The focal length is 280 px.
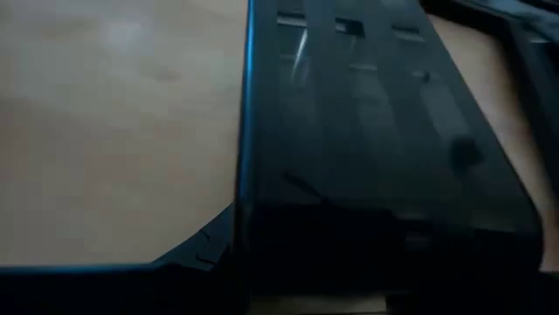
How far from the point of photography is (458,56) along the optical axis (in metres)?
0.216

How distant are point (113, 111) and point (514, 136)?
0.233 metres

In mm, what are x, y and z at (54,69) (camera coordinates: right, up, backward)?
(-130, 51, -160)

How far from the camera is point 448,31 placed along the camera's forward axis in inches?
9.44

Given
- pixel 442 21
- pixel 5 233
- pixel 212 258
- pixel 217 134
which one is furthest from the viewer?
pixel 442 21

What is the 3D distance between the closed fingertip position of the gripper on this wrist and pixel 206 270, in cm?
6.0

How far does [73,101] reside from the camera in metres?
0.150

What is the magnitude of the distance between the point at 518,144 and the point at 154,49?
9.21 inches

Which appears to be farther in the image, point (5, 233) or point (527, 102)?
point (527, 102)

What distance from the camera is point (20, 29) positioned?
6.89 inches

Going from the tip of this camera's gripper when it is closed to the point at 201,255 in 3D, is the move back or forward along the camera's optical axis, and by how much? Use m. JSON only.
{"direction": "back", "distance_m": 0.048}

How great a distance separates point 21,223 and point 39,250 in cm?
1.4

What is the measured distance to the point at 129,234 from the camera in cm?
11.9

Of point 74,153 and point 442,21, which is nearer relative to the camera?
point 74,153

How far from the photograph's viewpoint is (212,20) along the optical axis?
0.213 metres

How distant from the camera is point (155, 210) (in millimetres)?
126

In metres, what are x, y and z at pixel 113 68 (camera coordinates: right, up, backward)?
(-0.102, 0.055, -0.170)

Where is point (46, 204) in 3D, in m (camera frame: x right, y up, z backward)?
(-0.100, -0.019, -0.119)

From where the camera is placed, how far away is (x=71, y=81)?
0.158 meters

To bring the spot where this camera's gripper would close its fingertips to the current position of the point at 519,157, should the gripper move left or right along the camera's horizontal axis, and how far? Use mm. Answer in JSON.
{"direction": "right", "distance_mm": 125}

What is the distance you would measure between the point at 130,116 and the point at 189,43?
0.073 m

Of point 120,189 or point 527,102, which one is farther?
point 527,102

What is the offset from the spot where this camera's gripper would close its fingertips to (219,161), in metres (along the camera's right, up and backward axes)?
(-0.043, 0.017, -0.038)

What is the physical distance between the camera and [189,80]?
0.174m

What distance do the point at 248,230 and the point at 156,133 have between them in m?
0.109

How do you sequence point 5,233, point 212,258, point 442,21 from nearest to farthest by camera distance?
1. point 212,258
2. point 5,233
3. point 442,21

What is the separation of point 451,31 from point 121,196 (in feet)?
0.901
